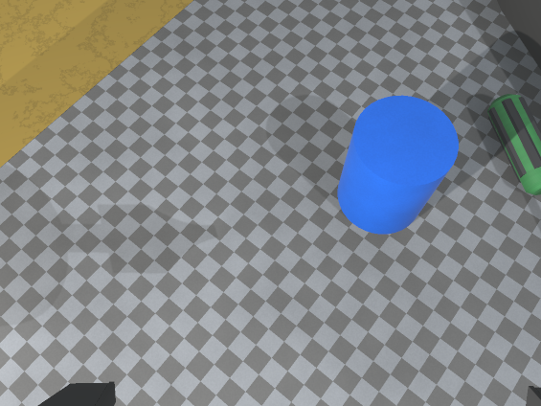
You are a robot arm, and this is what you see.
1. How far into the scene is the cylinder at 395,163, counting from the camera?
Its depth is about 215 millimeters.
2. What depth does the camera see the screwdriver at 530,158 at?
Roughly 262 millimeters from the viewpoint.
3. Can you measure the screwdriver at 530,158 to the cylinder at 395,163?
About 96 millimeters, straight-line.
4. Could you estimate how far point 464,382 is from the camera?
About 234 millimeters from the camera.
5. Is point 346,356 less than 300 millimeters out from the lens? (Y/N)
Y
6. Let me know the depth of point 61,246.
About 263 millimeters.
